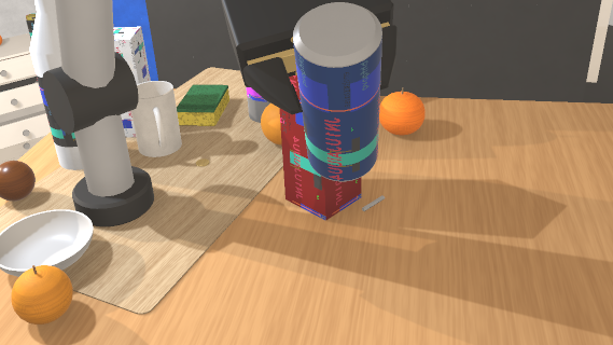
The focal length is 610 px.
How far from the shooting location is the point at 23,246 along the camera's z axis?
73.4cm

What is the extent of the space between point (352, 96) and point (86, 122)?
440 mm

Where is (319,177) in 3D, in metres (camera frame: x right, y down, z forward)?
(0.015, 0.006, 0.749)

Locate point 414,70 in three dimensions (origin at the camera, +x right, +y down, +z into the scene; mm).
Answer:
(235, -224, 1346)

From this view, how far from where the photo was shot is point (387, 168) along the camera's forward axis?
2.882ft

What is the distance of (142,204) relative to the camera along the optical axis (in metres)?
0.786

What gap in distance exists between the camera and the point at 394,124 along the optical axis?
929mm

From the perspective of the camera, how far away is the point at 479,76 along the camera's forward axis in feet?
4.352

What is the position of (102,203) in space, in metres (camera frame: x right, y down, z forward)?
(-0.258, 0.039, 0.760)

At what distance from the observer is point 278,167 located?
0.888 metres

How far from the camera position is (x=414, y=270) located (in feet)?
2.274

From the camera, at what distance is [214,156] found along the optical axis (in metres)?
0.922

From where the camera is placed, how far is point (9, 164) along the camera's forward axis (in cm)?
81.1

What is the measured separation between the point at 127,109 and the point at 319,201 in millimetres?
265
